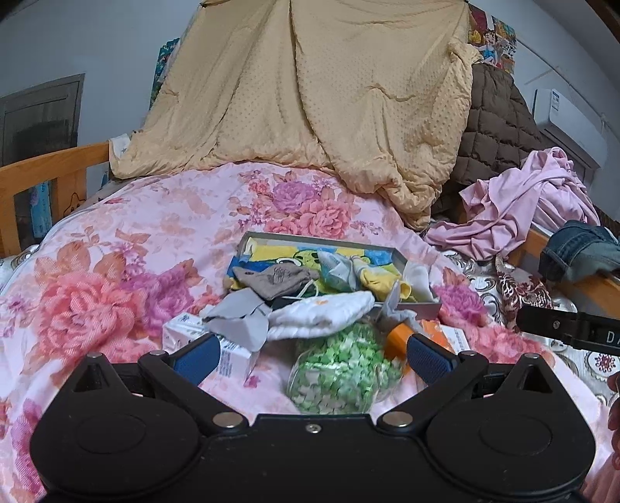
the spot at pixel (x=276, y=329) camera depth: 32.2 centimeters
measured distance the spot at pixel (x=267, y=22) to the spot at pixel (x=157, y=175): 79.0 centimeters
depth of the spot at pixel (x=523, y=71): 106.8 centimeters
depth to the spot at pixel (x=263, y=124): 85.0 centimeters
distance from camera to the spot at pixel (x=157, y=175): 64.3 centimeters
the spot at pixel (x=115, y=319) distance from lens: 25.6 centimeters
